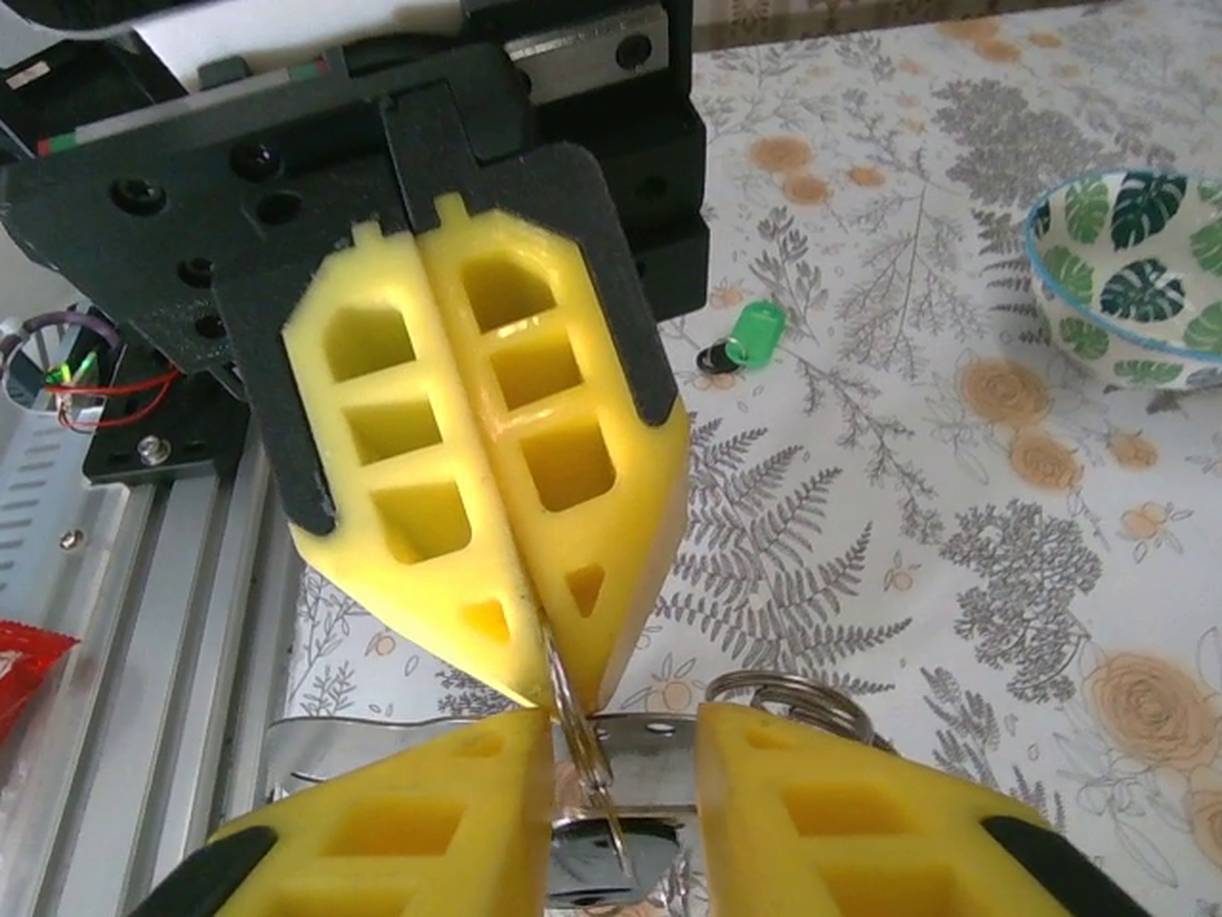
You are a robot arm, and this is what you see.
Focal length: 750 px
### Check whether the width of the green-headed key is under 5 centimeters. Return a boolean.
True

### Which is more close to camera, the green-headed key or the silver-grey keys?
The nearer one is the silver-grey keys.

### Need depth of the patterned bowl from the camera.
It's about 36.3 centimeters away.

### What's the z-distance of the floral table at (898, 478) from the camera?
32.0 centimeters.

